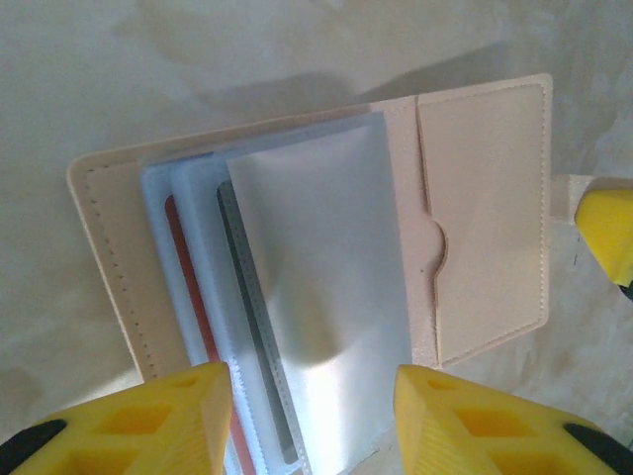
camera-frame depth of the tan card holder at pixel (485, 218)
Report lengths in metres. Approximately 0.142 metres.
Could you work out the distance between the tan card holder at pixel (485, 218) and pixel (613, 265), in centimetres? Approximately 5.0 centimetres.
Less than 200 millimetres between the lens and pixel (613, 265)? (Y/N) Y.
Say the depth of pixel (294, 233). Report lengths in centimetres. Approximately 9.7 centimetres.
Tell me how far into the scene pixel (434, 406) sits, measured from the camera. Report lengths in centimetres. Approximately 6.9 centimetres.
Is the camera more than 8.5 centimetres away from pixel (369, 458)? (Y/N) Y.
